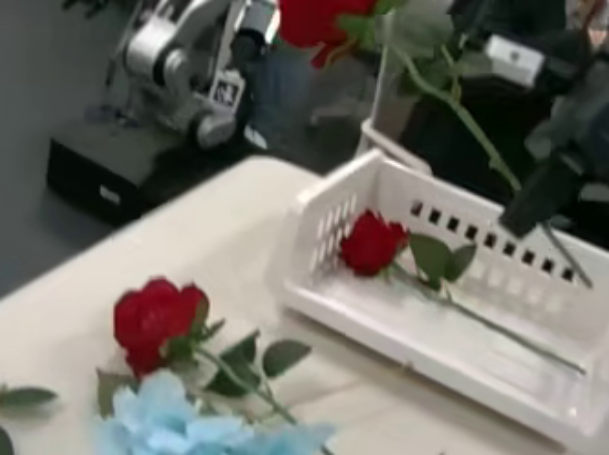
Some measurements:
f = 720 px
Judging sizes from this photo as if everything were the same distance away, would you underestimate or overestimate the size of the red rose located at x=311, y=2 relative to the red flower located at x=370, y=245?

Overestimate

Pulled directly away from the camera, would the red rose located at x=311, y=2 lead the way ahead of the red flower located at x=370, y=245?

No

